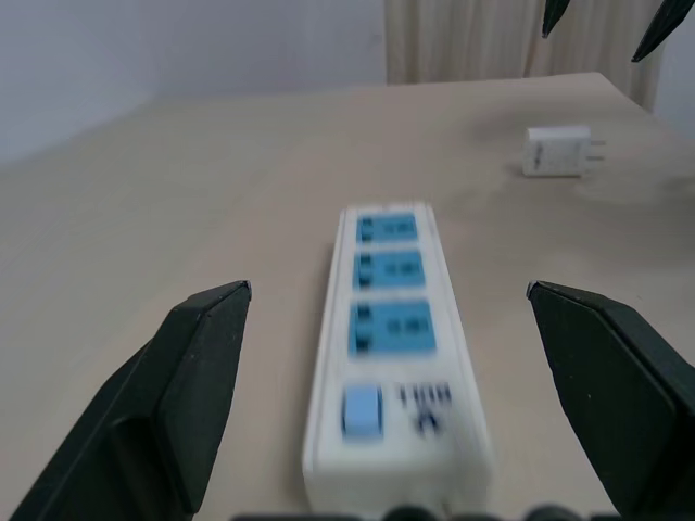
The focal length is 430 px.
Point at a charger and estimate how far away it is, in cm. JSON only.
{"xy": [559, 150], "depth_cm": 31.7}
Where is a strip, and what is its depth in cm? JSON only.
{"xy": [396, 352], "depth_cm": 14.6}
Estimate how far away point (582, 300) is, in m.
0.082
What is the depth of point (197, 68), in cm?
82.0
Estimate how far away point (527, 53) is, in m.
0.896
